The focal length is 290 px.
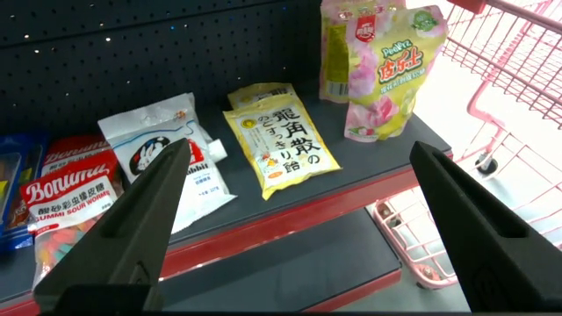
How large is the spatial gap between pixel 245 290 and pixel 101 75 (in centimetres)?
55.3

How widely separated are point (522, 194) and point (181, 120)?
1245mm

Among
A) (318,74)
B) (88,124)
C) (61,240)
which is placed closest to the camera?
(61,240)

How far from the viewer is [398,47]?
0.413 m

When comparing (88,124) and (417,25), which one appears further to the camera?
(88,124)

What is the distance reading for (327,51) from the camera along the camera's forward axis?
49.4 centimetres

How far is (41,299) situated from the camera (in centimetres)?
6.2

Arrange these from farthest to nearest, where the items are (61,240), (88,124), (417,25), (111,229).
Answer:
1. (88,124)
2. (417,25)
3. (61,240)
4. (111,229)

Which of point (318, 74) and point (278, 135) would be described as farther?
point (318, 74)

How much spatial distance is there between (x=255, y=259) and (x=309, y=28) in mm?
559

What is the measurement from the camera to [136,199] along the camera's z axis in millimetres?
92

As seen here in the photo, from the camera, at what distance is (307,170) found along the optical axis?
433 millimetres

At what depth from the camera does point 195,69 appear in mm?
514

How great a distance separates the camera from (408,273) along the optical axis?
79.6 centimetres

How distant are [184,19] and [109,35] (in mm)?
113

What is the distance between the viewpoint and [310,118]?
0.534m

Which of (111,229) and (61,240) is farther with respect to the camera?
(61,240)

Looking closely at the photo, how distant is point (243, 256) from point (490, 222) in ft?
2.377

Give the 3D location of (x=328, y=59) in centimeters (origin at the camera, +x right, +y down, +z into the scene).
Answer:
(8.4, -18.3, 50.3)

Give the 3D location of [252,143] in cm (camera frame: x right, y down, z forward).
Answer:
(-4.4, -3.2, 45.4)

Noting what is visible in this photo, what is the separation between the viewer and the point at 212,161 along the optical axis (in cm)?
43.4

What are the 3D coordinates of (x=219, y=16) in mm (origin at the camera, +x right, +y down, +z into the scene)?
(-100, -240, 466)

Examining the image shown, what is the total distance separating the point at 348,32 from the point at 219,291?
0.628 m
